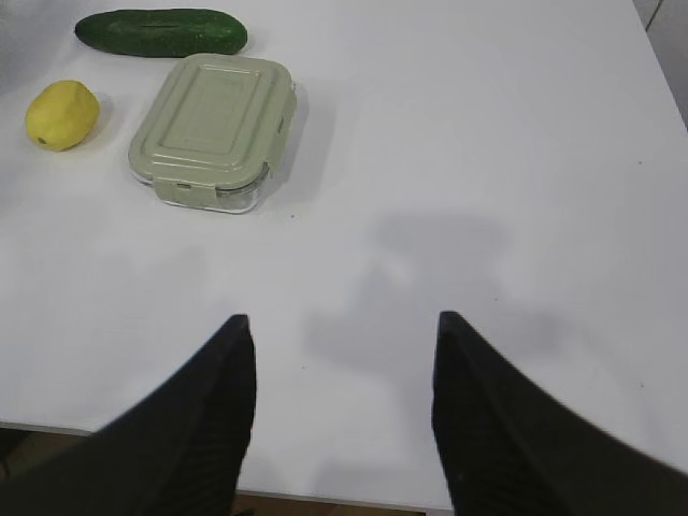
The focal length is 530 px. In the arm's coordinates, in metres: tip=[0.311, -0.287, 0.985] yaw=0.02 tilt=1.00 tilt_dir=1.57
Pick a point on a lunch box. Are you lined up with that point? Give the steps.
Lunch box: pixel (215, 129)
Spot straight below the gripper: (328, 489)
Error right in the image ~ -0.084 m
Error up in the image ~ 0.244 m
Image right, in the arm's axes = (cos(yaw), sin(yaw)) = (cos(0.02), sin(0.02)) = (1.000, 0.020)
Image up, in the arm's axes = (-sin(yaw), cos(yaw)) = (-0.020, 1.000)
Move = error right * image right + error up * image up = -0.084 * (1.000, 0.020) + 0.244 * (-0.020, 1.000) = (-0.089, 0.242) m
Goal = tip + move = (0.311, -0.287) + (-0.089, 0.242) = (0.222, -0.045) m
Distance to move = sqrt((-0.089)**2 + 0.242**2) = 0.258 m
Lined up (within 0.02 m)? 0.258 >= 0.02, so no
